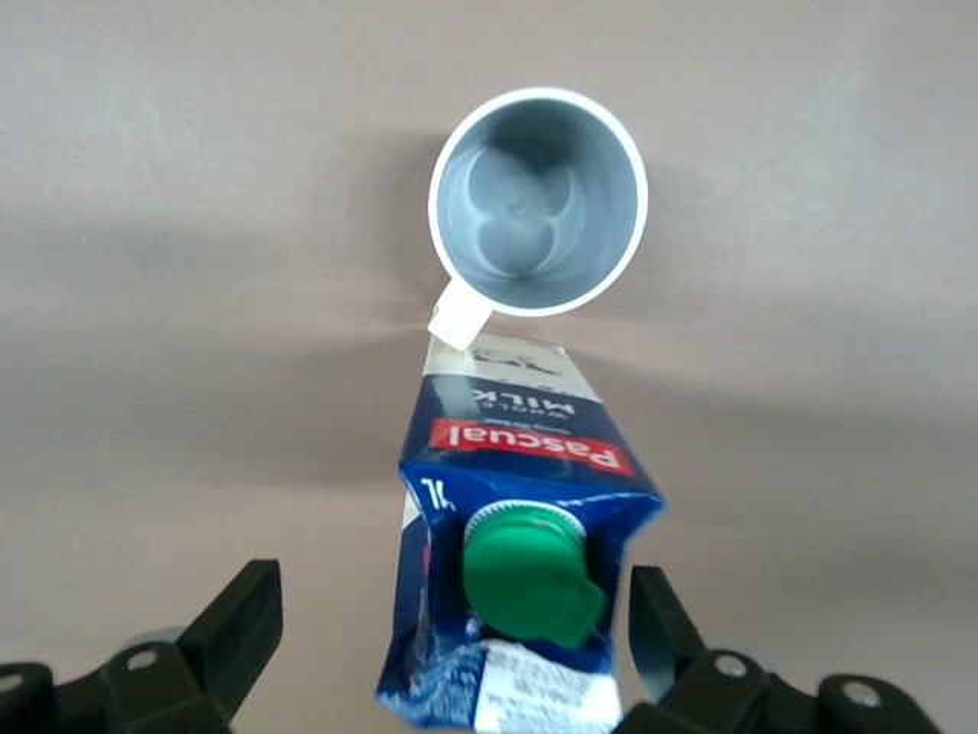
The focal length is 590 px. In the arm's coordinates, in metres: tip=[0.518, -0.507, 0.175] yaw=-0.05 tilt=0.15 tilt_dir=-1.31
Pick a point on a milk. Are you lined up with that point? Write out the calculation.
Milk: at (512, 574)
Where the gripper would land: (456, 597)
Gap right in the picture ≈ 0.014 m
Gap up in the picture ≈ 0.018 m
Picture right, in the arm's axes = (cos(yaw), sin(yaw)) = (cos(-0.05), sin(-0.05)) = (0.999, -0.050)
Picture up, in the arm's axes = (-sin(yaw), cos(yaw)) = (0.050, 0.999)
Move = gap right × picture right + gap up × picture up = 0.014 × (0.999, -0.050) + 0.018 × (0.050, 0.999) = (0.015, 0.017) m
Goal = tip + move = (0.518, -0.507) + (0.015, 0.017) = (0.533, -0.490) m
Length of the move = √(0.015² + 0.017²) = 0.023 m
Lined up (within 0.02 m)? 0.023 ≥ 0.02, so no
